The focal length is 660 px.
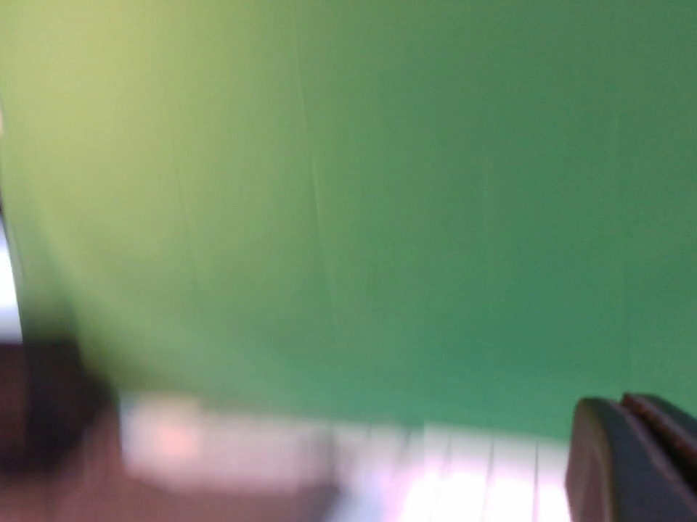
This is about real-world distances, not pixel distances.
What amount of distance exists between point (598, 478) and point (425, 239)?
0.204m

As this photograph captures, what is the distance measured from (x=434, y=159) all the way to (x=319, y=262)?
0.074 metres

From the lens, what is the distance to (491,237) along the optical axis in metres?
0.271

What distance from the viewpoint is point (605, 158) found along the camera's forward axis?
0.247m

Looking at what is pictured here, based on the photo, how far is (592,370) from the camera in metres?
0.272

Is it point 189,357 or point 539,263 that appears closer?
point 539,263

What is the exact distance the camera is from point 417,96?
26.5 cm

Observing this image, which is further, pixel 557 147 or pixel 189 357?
pixel 189 357

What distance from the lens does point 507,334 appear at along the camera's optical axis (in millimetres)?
282

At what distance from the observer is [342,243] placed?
0.299 m

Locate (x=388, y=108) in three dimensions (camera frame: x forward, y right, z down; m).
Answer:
(0.271, 0.017, -0.063)

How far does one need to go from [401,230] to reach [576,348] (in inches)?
3.51

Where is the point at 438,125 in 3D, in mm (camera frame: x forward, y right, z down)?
(265, 36, -55)

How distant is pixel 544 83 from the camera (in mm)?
247

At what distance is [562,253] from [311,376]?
13.7cm

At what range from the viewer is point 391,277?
0.965 feet

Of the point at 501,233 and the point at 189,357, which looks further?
the point at 189,357

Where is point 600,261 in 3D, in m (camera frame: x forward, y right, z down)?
(0.258, 0.100, 0.000)

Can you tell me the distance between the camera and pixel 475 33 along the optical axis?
25.1 cm

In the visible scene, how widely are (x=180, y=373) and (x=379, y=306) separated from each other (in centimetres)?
12.1
